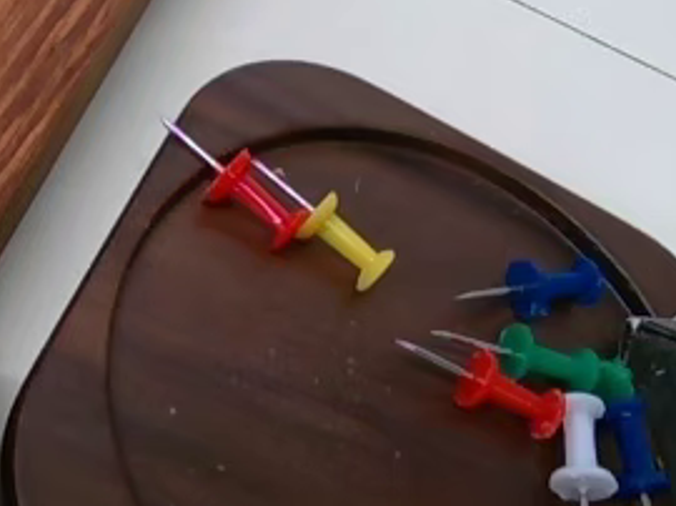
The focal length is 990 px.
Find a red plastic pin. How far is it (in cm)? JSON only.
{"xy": [486, 387], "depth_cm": 12.7}
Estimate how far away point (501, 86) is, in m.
0.180
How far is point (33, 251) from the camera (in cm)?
13.1
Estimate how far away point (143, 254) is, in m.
0.123
